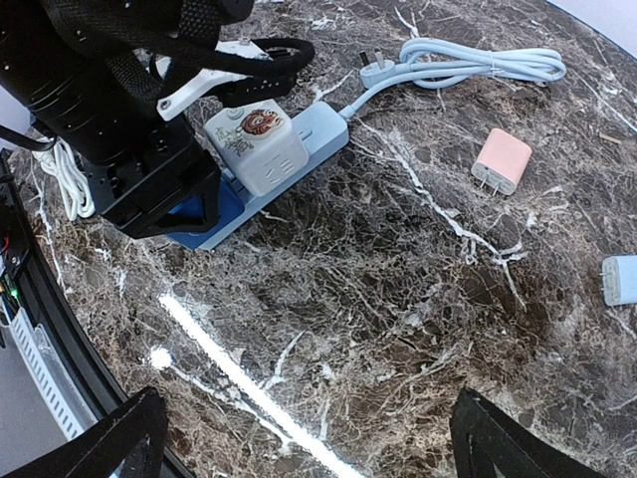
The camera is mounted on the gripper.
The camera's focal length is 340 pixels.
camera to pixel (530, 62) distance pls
~26.2cm

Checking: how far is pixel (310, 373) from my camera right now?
~26.4cm

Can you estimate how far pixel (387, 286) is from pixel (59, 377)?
~38.9cm

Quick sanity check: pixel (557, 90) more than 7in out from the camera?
yes

